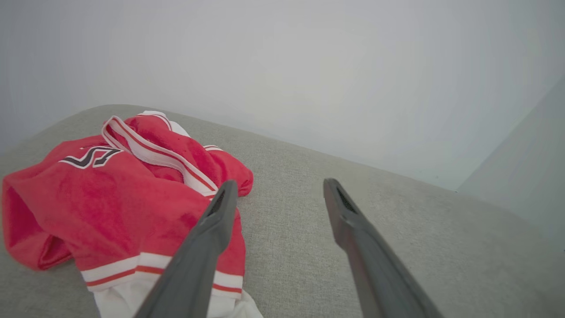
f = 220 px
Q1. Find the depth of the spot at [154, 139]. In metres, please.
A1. 0.233 m.

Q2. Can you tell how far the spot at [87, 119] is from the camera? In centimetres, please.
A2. 36.2 cm.

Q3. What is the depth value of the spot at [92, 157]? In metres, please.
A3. 0.175 m.

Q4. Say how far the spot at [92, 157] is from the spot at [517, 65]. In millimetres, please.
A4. 865 mm.

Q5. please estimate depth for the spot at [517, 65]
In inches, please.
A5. 20.7 in.

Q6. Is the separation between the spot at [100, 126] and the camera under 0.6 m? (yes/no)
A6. Yes.

